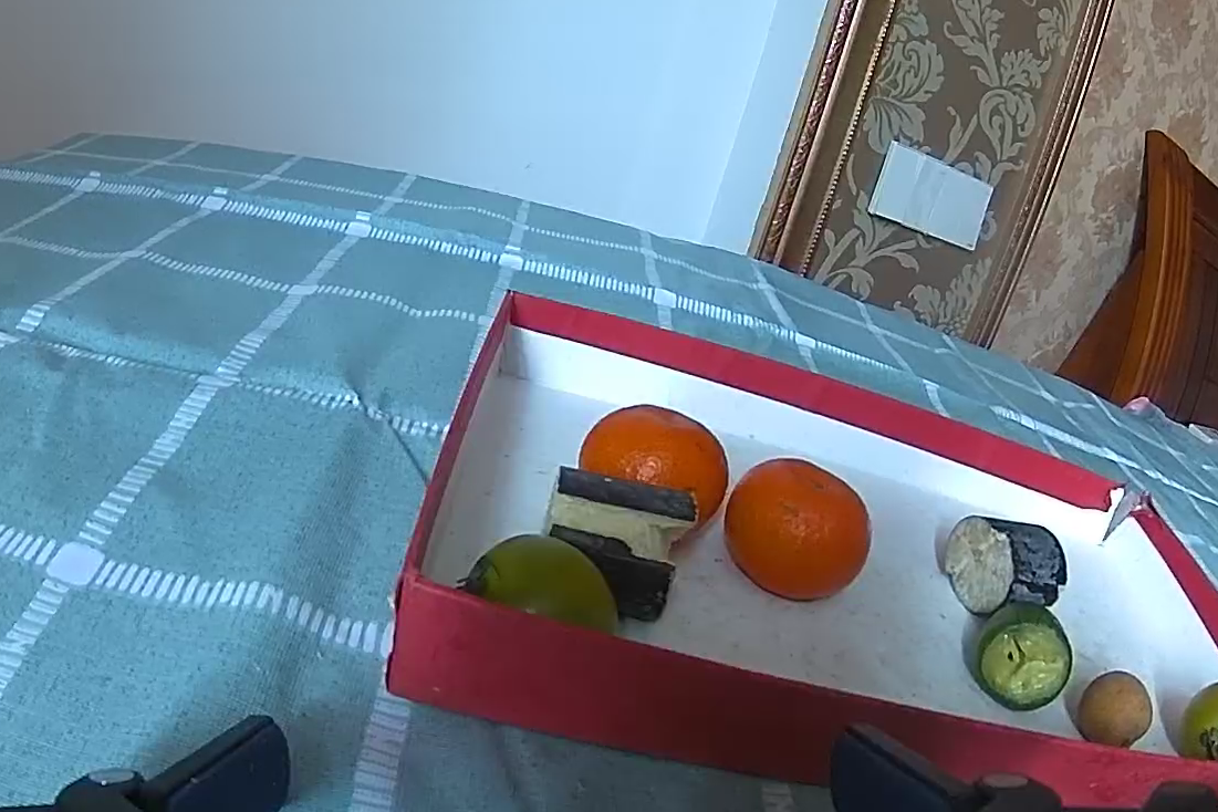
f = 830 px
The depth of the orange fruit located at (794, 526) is 22.8 centimetres.
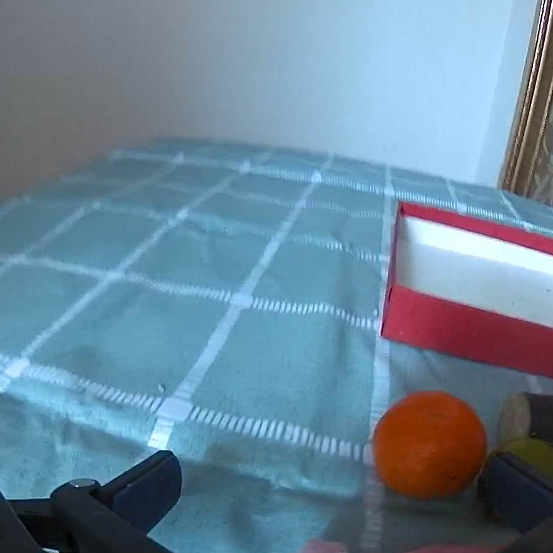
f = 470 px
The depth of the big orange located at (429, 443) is 15.9 centimetres.
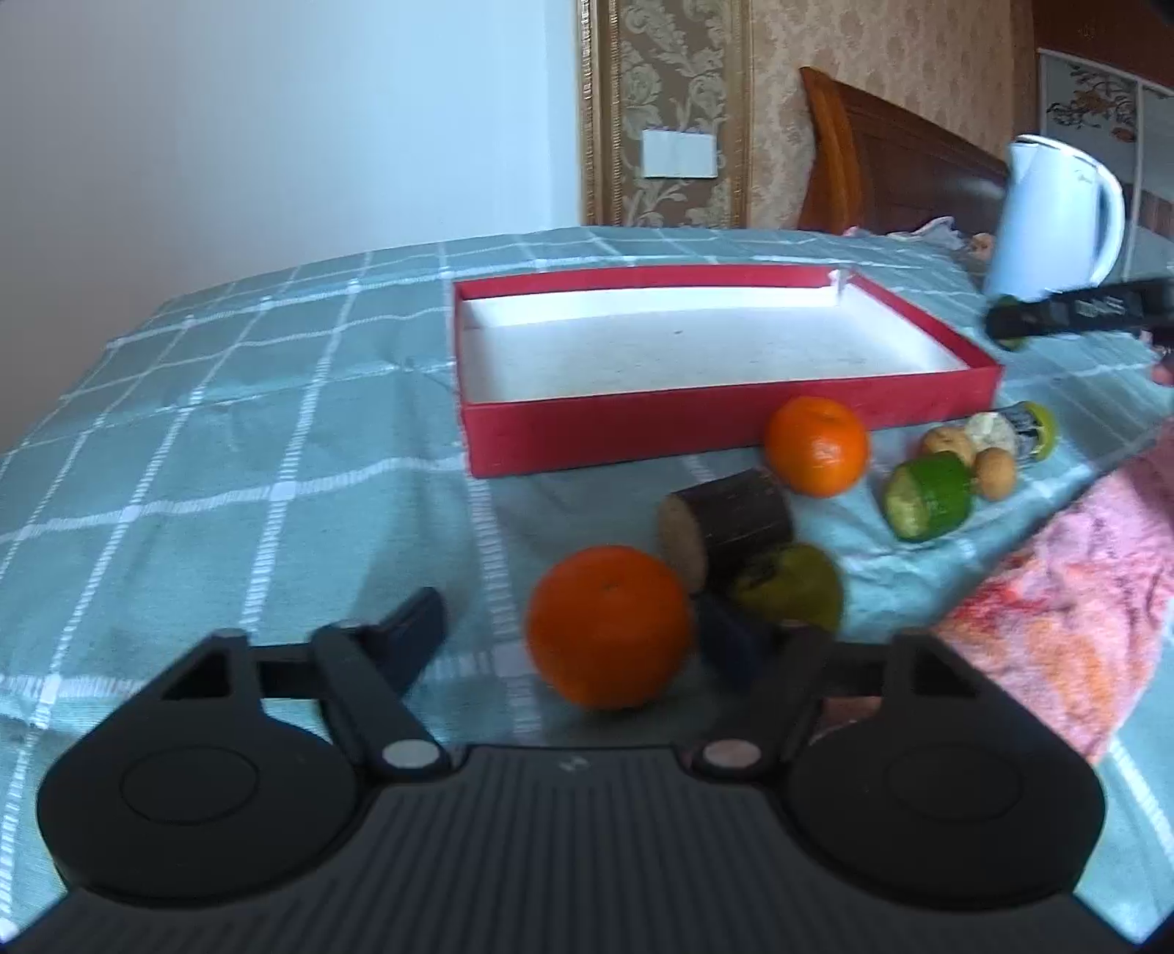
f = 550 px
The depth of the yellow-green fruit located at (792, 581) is 13.2 centimetres.
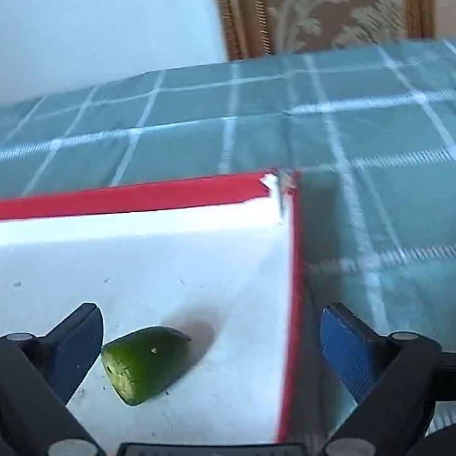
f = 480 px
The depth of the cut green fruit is 19.3 centimetres.
